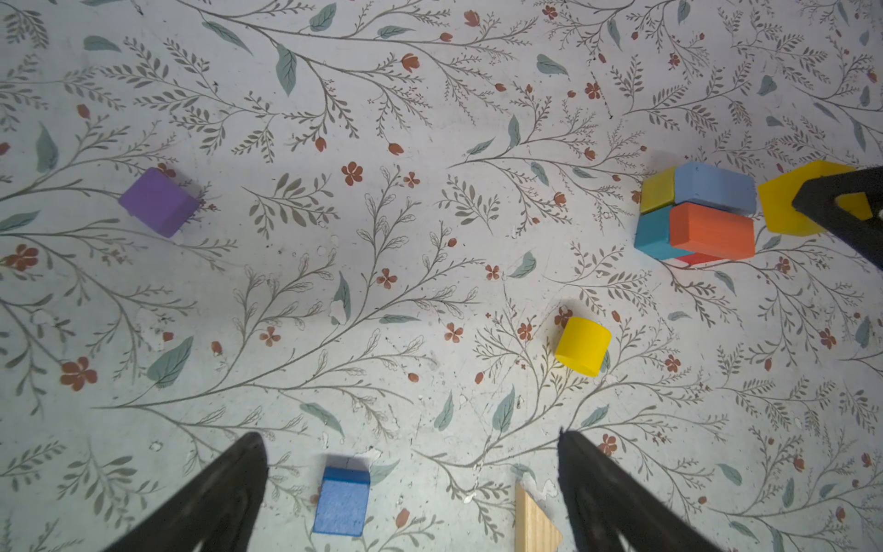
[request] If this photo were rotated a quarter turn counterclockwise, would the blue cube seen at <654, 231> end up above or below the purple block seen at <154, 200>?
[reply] Above.
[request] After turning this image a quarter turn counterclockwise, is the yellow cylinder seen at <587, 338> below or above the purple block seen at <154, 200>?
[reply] Above.
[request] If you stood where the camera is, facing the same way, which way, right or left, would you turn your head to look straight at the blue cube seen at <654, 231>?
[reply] Right.
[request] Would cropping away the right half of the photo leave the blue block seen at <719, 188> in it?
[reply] No.
